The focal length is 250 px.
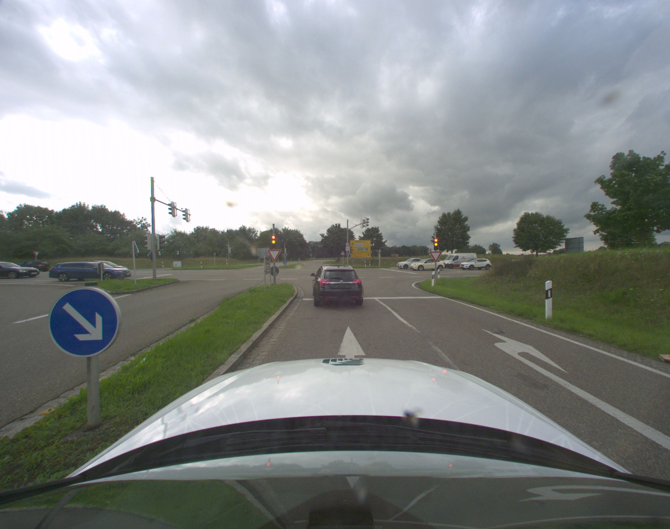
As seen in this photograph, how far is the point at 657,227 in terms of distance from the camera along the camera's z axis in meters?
13.1

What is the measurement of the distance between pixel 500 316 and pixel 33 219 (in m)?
76.6

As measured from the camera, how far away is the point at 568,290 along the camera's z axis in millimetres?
9356

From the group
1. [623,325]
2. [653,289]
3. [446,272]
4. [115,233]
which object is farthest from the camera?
[115,233]

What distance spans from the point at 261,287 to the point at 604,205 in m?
21.0

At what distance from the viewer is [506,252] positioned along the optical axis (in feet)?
194

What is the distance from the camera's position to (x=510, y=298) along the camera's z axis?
35.1ft

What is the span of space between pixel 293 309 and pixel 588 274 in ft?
35.5

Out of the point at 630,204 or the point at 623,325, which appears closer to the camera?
the point at 623,325

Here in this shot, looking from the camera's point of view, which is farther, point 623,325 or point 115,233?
point 115,233

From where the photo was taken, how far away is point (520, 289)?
450 inches

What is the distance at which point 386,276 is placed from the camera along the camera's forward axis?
80.3ft

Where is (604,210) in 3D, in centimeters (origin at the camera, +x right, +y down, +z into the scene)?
(1580, -311, 1492)

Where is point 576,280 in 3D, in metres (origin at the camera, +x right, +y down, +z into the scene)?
(9.04, 0.68, 9.57)

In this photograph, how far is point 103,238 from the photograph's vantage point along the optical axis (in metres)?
50.9

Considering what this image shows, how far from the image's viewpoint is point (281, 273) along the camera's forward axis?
27336 mm

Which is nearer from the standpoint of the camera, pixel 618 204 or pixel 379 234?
pixel 618 204

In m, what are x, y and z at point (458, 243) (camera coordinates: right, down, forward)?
(23.45, -3.75, 49.61)

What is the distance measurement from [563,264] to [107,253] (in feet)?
259

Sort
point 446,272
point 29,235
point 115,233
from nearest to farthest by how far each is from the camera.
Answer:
1. point 446,272
2. point 29,235
3. point 115,233

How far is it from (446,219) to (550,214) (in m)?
20.1

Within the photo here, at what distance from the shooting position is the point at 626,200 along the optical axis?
13.8 metres

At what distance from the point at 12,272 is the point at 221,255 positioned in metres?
43.6
